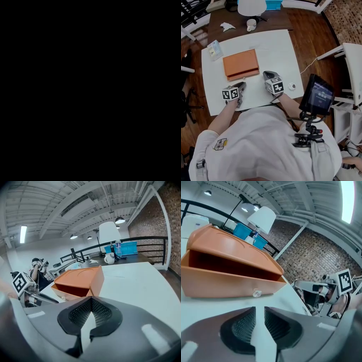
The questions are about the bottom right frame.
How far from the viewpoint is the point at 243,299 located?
4.66 inches

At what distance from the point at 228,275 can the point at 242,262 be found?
0.042 metres

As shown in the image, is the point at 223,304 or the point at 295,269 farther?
the point at 295,269

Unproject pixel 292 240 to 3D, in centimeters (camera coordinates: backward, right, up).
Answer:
(-235.5, 85.3, 121.9)

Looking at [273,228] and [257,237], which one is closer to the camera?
[257,237]

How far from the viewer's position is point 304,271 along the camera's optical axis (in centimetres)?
195.6

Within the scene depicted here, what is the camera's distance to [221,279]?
0.197 ft

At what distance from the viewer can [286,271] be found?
2.253m

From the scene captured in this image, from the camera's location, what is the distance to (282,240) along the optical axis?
8.746ft

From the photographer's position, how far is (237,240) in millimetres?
167

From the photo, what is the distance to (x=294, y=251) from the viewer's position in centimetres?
225.3

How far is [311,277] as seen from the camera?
180.2 cm

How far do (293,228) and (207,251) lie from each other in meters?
3.287

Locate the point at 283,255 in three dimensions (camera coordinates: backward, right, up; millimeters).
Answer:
(-2430, 487, 610)

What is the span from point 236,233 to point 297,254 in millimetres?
2090

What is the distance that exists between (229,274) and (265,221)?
559mm

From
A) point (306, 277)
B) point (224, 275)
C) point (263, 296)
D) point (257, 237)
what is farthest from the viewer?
point (306, 277)

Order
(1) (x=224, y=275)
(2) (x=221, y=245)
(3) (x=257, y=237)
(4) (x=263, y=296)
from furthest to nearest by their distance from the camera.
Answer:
(3) (x=257, y=237) > (4) (x=263, y=296) > (2) (x=221, y=245) > (1) (x=224, y=275)

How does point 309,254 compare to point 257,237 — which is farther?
point 309,254

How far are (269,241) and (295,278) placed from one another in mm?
2222

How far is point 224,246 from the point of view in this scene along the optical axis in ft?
0.281

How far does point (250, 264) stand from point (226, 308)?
0.301ft

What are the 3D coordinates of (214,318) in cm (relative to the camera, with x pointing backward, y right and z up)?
(-4.2, -6.4, -5.6)
